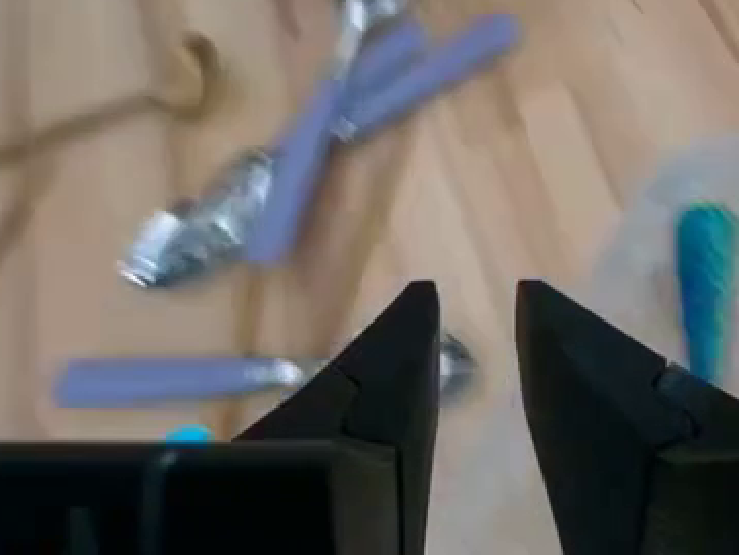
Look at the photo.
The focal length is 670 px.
Does the slim handle at (471, 52) lie closer than 450 millimetres to the tips of the claw?
Answer: yes
